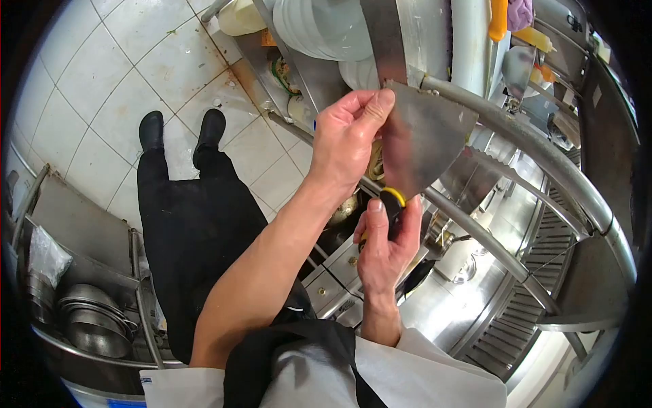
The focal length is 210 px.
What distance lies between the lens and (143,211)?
0.397 m

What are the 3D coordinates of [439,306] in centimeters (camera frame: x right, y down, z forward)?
(119.4, 116.3, 179.0)

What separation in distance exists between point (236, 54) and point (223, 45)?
0.241 ft

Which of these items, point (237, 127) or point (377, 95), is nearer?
point (377, 95)

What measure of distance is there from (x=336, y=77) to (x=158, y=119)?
27.60 inches

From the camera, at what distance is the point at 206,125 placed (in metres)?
0.752

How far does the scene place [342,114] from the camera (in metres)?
0.200

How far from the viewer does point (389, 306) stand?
0.248 metres

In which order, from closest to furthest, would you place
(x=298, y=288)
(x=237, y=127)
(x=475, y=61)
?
(x=475, y=61) < (x=298, y=288) < (x=237, y=127)

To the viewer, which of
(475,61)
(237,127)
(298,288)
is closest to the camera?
(475,61)

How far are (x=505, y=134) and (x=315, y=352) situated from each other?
311 mm

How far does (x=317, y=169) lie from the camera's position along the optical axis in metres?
0.200

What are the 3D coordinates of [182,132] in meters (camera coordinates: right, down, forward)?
(-0.627, -0.283, 0.717)

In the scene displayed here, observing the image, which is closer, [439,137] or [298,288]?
[439,137]

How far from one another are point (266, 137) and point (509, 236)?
277.5 centimetres

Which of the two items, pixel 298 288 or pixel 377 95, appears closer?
pixel 377 95

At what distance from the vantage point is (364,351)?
22.1 cm

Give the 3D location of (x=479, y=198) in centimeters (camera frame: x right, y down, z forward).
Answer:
(25.9, 0.1, 29.0)

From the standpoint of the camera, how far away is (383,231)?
0.721 feet

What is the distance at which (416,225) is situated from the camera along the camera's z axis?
210mm

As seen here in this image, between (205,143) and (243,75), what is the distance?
0.350m

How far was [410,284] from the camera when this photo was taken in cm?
167.1

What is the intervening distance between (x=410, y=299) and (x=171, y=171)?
2099mm
